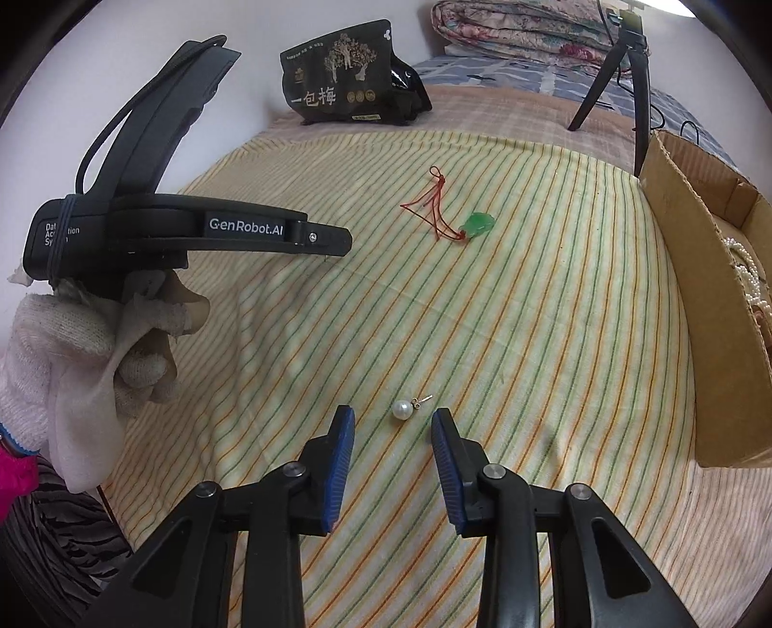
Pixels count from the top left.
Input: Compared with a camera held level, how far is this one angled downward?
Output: 54 degrees.
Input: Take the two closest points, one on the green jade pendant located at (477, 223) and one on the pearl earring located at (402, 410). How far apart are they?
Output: 10.3 cm.
